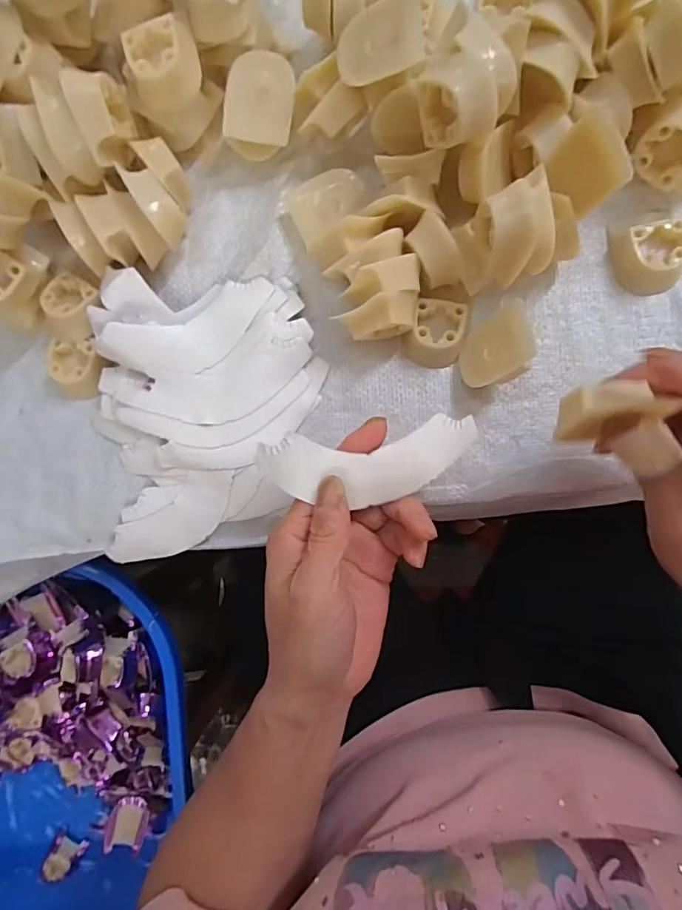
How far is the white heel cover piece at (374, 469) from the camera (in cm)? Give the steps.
Endpoints: (260, 467), (477, 435)
Real span: about 10.9 cm
Span in pixels = sqrt((477 - 260)^2 + (467 - 435)^2) = 219 px
Focal length: about 470 px
Distance = focal length * real span / span in pixels = 470 * 10.9 / 219 = 23.4 cm
